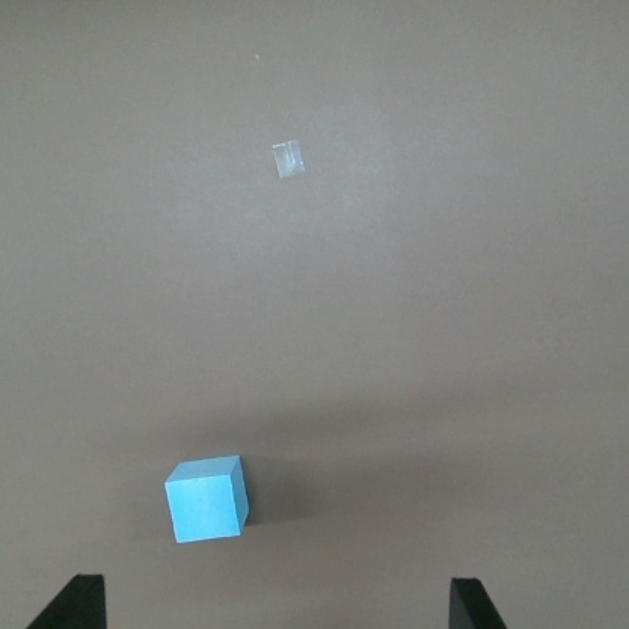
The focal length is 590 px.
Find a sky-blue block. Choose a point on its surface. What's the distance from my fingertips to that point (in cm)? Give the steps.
Where the fingertips would meet: at (280, 589), depth ≈ 16.4 cm
Sky-blue block: at (202, 489), depth ≈ 53.2 cm
Ahead = object depth − fingertip depth = 53.2 − 16.4 = 36.8 cm
Right of the fingertips ≈ -9.4 cm
Down from the fingertips ≈ 4.8 cm
Total distance = √(ahead² + right² + down²) = √(36.8² + (-9.4)² + 4.8²) = 38.3 cm
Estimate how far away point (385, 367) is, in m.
0.57
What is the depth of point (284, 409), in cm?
58.0
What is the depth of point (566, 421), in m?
0.58
